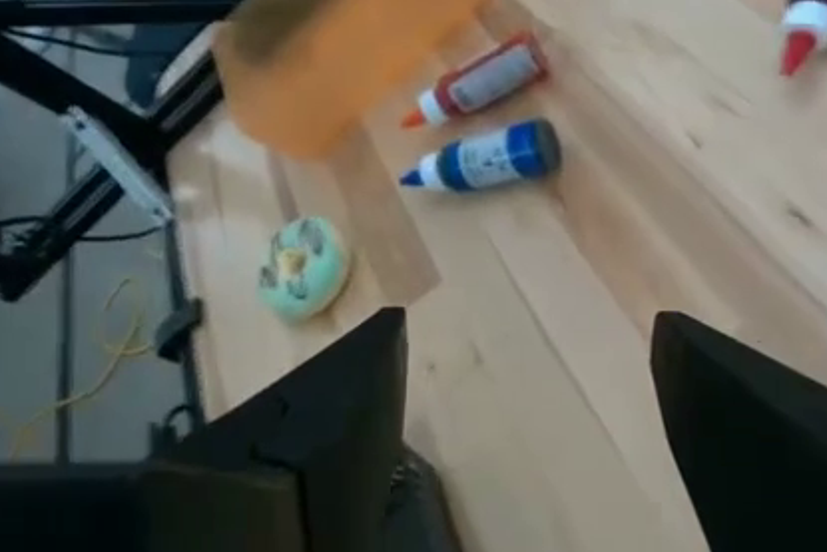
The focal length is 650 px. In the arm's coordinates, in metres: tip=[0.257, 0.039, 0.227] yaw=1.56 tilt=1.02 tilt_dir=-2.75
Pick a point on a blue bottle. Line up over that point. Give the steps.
Blue bottle: pixel (513, 154)
Where the gripper would land: (789, 510)
Error right in the image ≈ -0.109 m
Error up in the image ≈ 0.217 m
Image right, in the arm's axes = (cos(yaw), sin(yaw)) = (cos(1.56), sin(1.56)) = (0.011, 1.000)
Image up, in the arm's axes = (-sin(yaw), cos(yaw)) = (-1.000, 0.011)
Move = error right * image right + error up * image up = -0.109 * (0.011, 1.000) + 0.217 * (-1.000, 0.011) = (-0.218, -0.107) m
New position = tip + move = (0.257, 0.039) + (-0.218, -0.107) = (0.039, -0.068) m
Length of the move = sqrt((-0.218)^2 + (-0.107)^2) = 0.243 m
Lined up before moving (within 0.02 m)? 0.243 >= 0.02, so no
